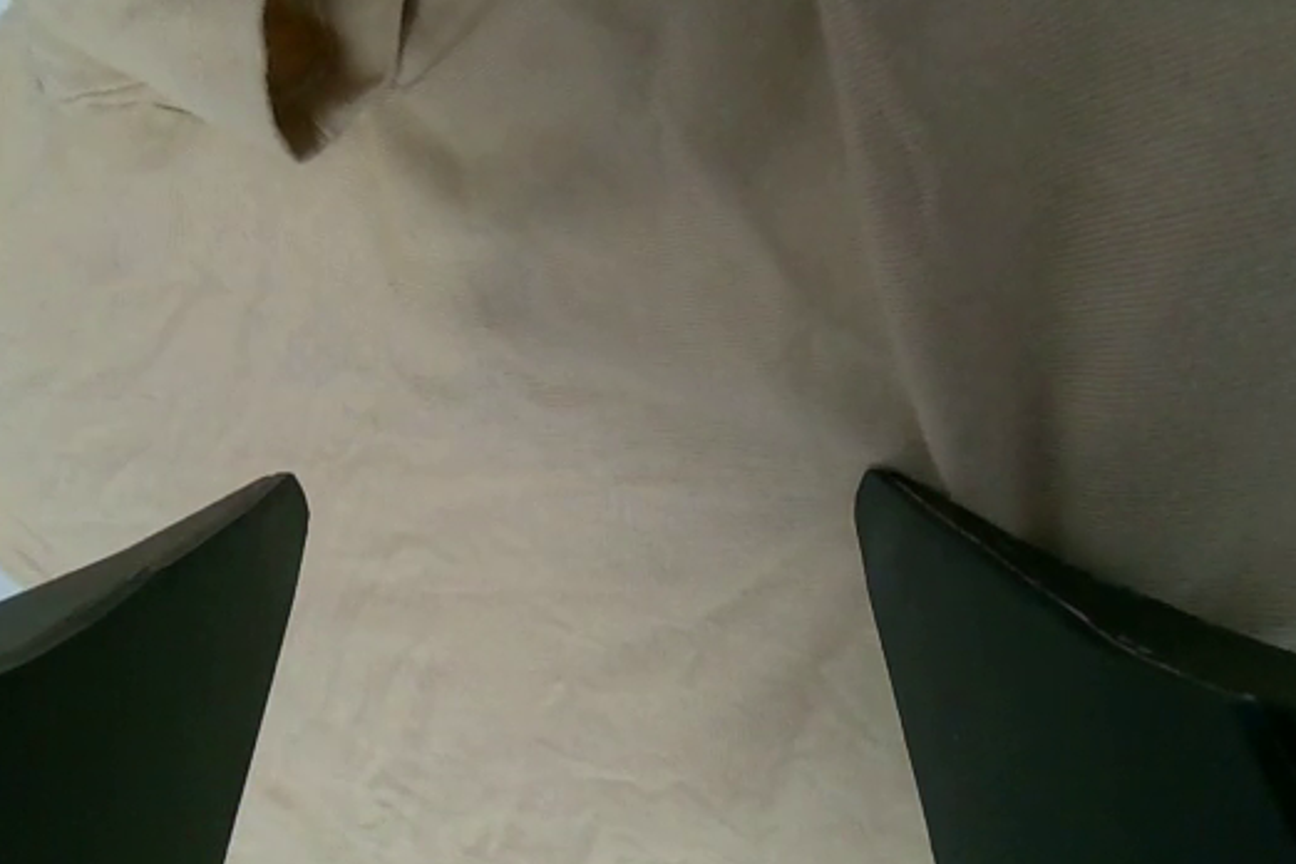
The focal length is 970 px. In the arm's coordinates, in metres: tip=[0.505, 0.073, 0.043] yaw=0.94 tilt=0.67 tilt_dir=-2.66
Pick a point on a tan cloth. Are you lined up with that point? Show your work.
Tan cloth: at (818, 130)
Spot straight below the gripper: (665, 418)
Gap right in the image: about 0.020 m
Gap up in the image: about 0.056 m
Image right, in the arm's axes = (cos(yaw), sin(yaw)) = (cos(0.94), sin(0.94)) = (0.590, 0.808)
Image up, in the arm's axes = (-sin(yaw), cos(yaw)) = (-0.808, 0.590)
Move = gap right * image right + gap up * image up = 0.020 * (0.590, 0.808) + 0.056 * (-0.808, 0.590) = (-0.033, 0.049) m
Goal = tip + move = (0.505, 0.073) + (-0.033, 0.049) = (0.472, 0.122) m
Length of the move = sqrt((-0.033)^2 + 0.049^2) = 0.059 m
Lined up (within 0.02 m)? 0.059 >= 0.02, so no
